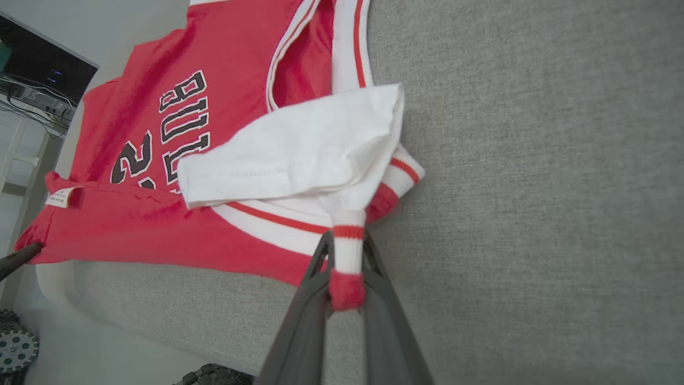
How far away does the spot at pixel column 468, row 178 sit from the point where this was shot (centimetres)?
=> 11.1
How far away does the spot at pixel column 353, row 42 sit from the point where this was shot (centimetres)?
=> 14.4
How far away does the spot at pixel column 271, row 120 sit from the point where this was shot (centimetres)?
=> 11.4
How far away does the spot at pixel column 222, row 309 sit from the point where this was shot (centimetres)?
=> 16.9
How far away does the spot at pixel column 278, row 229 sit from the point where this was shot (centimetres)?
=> 12.7
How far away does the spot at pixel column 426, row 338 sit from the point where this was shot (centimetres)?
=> 11.3
